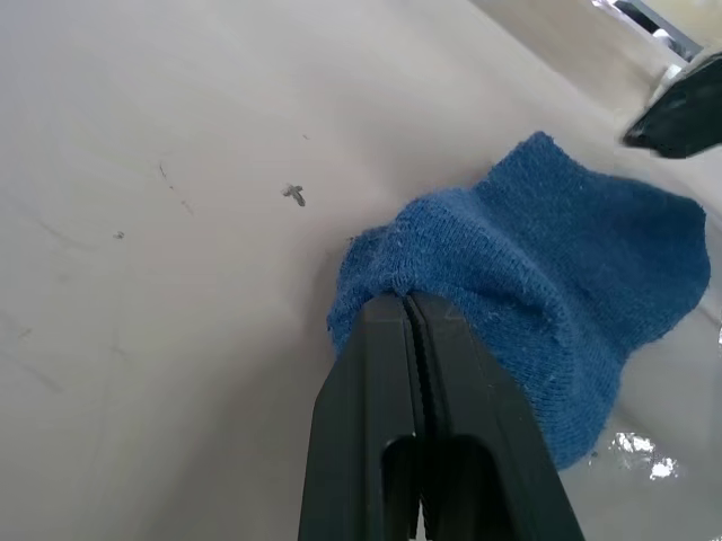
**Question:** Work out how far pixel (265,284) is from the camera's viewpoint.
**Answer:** 11.0 cm

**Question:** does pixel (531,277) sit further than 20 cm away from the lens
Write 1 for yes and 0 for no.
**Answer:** 0

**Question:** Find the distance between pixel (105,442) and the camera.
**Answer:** 7.9 cm

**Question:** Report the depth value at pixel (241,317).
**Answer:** 10.3 cm

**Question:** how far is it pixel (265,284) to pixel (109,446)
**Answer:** 4.7 cm

